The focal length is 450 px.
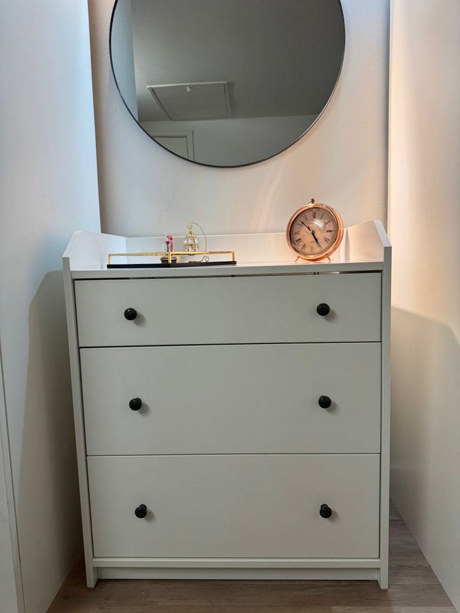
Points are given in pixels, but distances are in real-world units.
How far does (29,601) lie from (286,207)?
128 centimetres

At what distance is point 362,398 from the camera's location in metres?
1.07

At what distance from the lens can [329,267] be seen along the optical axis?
1032mm

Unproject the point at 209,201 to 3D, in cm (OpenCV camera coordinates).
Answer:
(-7, -36, 151)

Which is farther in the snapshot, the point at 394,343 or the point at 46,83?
the point at 394,343

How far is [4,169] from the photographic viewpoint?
97 centimetres

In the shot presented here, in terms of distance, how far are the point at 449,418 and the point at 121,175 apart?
1233 millimetres

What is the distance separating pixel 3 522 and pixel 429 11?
157 centimetres

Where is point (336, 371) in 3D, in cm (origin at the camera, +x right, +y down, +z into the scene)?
(25, 16, 107)

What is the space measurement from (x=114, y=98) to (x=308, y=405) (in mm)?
1177

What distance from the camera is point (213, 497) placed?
3.66 feet

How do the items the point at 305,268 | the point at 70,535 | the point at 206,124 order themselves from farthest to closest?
the point at 206,124, the point at 70,535, the point at 305,268

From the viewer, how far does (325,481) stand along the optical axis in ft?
3.60

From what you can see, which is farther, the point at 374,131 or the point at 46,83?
the point at 374,131

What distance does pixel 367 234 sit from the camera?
1.15 metres

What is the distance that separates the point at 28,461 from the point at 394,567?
3.24 ft

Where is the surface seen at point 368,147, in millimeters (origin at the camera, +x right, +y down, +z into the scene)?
(457, -522, 1465)

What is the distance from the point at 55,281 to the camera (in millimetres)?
1208

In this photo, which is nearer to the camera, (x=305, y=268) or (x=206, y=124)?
(x=305, y=268)

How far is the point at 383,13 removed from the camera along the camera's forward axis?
1419mm

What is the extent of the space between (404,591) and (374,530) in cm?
18

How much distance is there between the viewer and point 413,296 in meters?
1.29

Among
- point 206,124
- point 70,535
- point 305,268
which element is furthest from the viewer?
point 206,124
